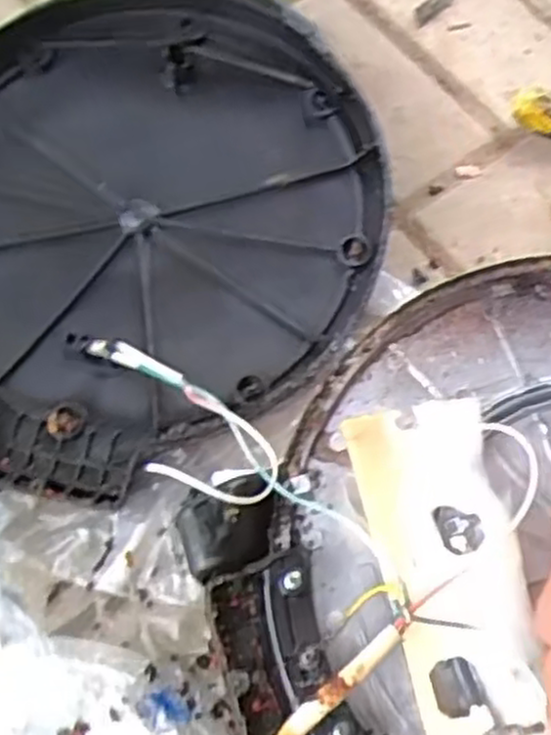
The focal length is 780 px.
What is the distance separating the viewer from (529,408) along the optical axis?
1.323ft

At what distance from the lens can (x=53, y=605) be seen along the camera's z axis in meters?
0.433

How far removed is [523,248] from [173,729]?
0.359 metres

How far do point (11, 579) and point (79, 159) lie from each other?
0.882 ft

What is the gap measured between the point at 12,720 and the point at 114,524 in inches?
4.47

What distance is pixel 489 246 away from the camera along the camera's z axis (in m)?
0.510

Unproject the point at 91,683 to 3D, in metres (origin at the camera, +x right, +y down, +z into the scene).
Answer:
(-0.092, 0.159, 0.385)

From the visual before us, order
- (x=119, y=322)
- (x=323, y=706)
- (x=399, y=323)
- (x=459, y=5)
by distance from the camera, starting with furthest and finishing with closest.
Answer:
(x=459, y=5)
(x=119, y=322)
(x=399, y=323)
(x=323, y=706)

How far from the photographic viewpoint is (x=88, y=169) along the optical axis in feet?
1.705

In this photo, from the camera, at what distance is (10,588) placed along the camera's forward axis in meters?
0.434

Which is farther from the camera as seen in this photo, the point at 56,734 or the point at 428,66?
the point at 428,66

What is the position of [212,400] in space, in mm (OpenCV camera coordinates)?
(-34, 18, 423)

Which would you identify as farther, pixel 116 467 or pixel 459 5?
pixel 459 5

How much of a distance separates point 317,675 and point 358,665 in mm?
31

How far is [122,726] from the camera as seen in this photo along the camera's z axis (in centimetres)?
37.1

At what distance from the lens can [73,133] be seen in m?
0.526

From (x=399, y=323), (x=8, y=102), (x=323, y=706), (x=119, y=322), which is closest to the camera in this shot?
(x=323, y=706)

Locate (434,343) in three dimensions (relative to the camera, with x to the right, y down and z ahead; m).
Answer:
(0.085, -0.013, 0.419)

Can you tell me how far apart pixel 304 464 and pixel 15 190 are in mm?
274

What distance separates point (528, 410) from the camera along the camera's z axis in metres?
0.404

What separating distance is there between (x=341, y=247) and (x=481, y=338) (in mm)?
115

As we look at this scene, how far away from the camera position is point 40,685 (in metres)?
0.382

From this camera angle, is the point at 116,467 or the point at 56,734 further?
the point at 116,467
